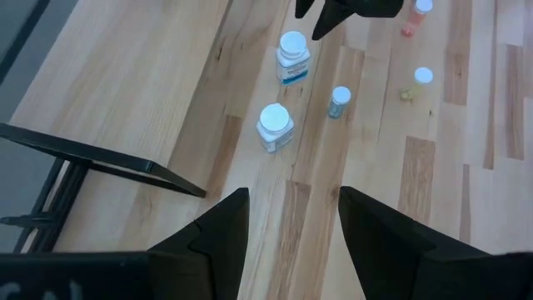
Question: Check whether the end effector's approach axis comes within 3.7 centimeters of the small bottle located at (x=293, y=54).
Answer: no

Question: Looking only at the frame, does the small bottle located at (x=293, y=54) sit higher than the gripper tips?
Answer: yes

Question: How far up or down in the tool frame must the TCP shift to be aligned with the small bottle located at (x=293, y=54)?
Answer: up: 5.6 centimeters

